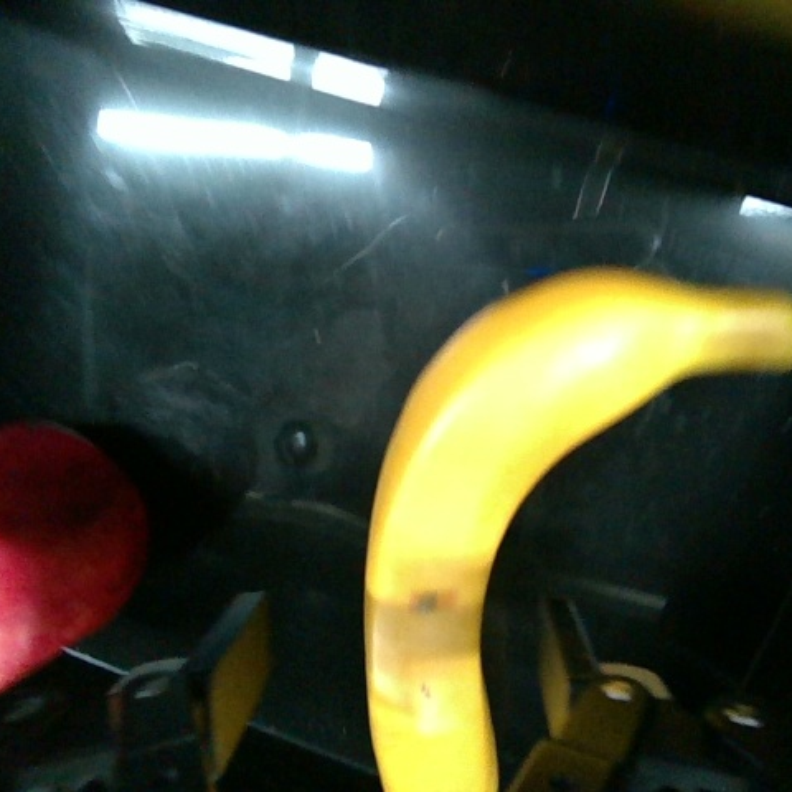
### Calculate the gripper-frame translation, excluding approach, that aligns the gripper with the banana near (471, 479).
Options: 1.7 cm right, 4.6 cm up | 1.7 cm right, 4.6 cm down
1.7 cm right, 4.6 cm up

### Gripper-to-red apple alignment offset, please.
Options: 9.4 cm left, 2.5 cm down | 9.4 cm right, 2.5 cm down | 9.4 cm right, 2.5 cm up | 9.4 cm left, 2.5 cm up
9.4 cm left, 2.5 cm up

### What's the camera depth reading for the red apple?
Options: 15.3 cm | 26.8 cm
15.3 cm

